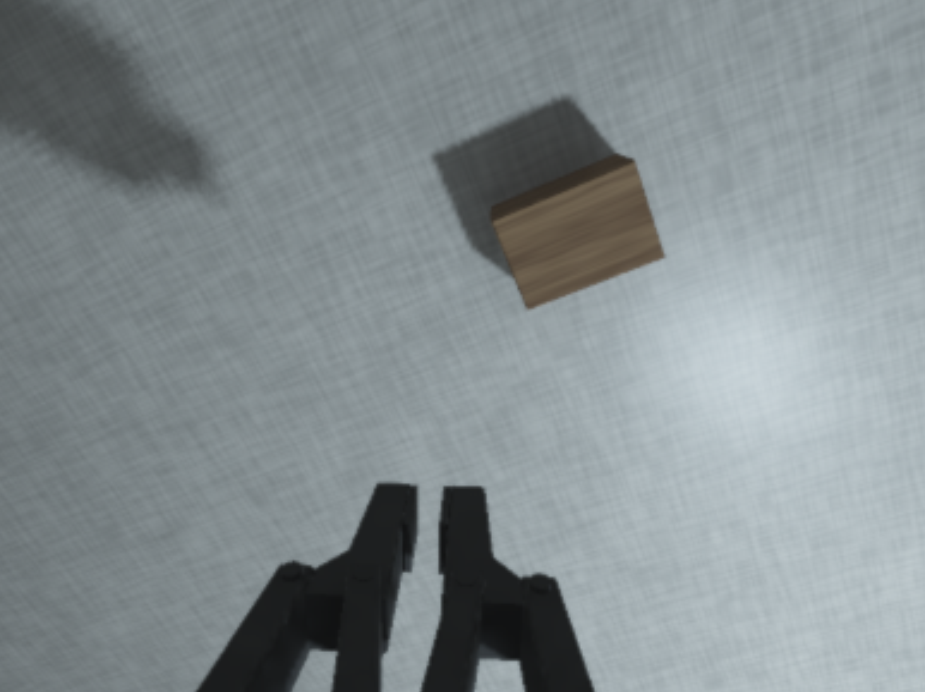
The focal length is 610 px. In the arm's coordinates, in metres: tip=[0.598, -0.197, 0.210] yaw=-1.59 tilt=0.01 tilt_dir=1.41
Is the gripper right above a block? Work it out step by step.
Block: at (578, 231)
Spot straight below the gripper: (458, 337)
Gap right in the picture: about 0.046 m
Gap up in the picture: about 0.059 m
Picture right, in the arm's axes = (cos(yaw), sin(yaw)) = (cos(-1.59), sin(-1.59)) = (-0.019, -1.000)
Picture up, in the arm's axes = (-sin(yaw), cos(yaw)) = (1.000, -0.019)
Move = gap right * picture right + gap up * picture up = 0.046 * (-0.019, -1.000) + 0.059 * (1.000, -0.019) = (0.058, -0.047) m
Target = tip + move = (0.598, -0.197) + (0.058, -0.047) = (0.656, -0.244) m
Length of the move = sqrt(0.058^2 + (-0.047)^2) = 0.075 m
Lined up (within 0.02 m)? 0.075 >= 0.02, so no
